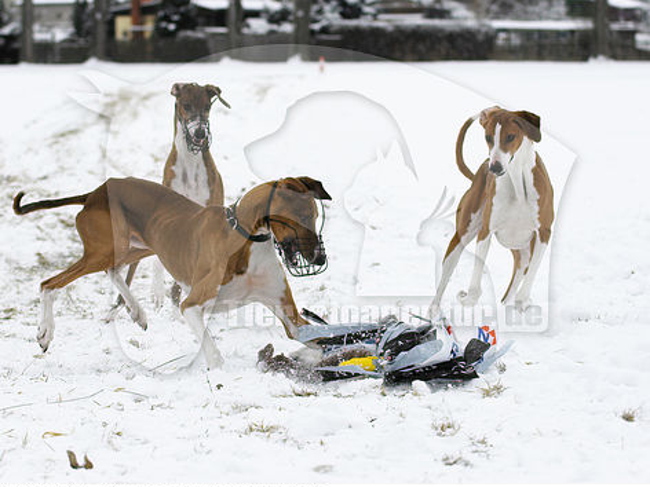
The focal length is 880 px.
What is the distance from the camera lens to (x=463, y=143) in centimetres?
557

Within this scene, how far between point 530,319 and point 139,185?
2.82 meters

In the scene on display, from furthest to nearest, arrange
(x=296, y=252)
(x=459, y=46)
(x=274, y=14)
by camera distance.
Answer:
(x=274, y=14) > (x=459, y=46) > (x=296, y=252)

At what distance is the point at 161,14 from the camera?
131ft

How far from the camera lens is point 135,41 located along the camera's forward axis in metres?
35.2

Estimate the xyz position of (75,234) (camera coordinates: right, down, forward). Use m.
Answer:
(-2.94, -0.11, 10.31)

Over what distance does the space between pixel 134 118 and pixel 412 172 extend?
2.05m

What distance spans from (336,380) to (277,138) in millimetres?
1481

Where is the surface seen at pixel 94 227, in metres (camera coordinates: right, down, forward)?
(-1.47, -0.10, 5.58)

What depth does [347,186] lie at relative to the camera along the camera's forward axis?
5094mm

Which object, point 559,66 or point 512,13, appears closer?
point 559,66

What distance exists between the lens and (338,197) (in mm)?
5040

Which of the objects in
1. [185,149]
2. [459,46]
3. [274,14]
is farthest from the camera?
[274,14]

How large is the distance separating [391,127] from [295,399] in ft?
5.53

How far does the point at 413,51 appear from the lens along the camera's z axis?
106ft

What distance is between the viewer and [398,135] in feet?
17.0

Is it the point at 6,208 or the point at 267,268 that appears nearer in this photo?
the point at 267,268

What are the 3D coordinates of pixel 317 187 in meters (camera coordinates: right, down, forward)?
(-0.04, -0.29, 4.53)

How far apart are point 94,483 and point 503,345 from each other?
2.75 meters

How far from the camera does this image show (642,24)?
52.0 m

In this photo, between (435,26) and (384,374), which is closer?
(384,374)

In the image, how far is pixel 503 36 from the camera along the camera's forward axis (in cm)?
3543

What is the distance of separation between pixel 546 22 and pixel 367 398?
50.1m
